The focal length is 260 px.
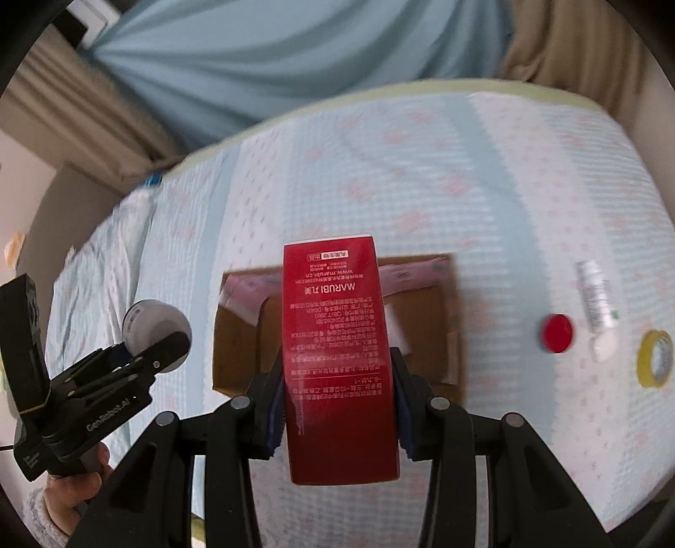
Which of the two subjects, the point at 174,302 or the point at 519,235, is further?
the point at 174,302

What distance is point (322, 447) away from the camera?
0.080m

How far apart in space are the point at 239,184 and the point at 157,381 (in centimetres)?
49.4

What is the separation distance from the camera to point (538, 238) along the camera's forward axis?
0.292 meters

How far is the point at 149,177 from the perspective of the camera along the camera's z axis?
2.276ft

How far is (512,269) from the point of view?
0.978ft

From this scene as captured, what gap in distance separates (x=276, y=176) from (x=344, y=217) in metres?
0.196

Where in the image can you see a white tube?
(597, 308)

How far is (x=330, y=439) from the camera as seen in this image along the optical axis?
0.081 meters

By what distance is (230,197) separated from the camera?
53.1 cm

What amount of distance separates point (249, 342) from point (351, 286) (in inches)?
13.07

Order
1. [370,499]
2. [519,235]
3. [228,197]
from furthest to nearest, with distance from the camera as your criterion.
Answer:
1. [228,197]
2. [519,235]
3. [370,499]

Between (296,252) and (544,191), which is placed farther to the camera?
(544,191)

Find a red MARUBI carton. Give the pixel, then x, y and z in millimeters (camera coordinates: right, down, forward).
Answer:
[338,358], at (1, 27, 91)

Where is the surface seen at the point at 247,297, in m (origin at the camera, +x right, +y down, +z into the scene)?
(-0.138, 0.023, 0.395)

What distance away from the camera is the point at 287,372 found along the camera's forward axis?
90 millimetres

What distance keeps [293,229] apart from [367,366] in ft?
1.252

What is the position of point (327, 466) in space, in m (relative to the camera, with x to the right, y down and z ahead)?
(-0.003, 0.067, 0.077)

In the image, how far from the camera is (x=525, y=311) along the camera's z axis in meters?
0.278

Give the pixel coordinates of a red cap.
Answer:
[557, 333]

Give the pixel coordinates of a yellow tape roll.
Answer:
[654,358]
